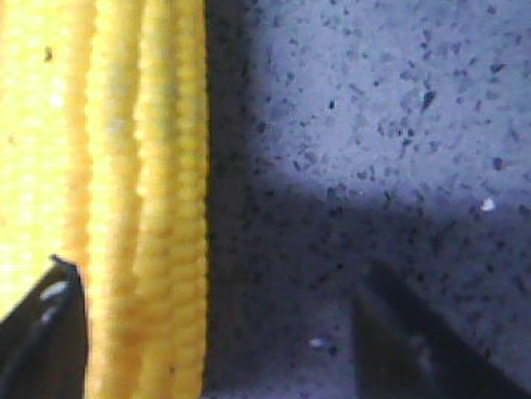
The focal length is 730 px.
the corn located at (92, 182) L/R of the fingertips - Left.
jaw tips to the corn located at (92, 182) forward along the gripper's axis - 2.2cm.
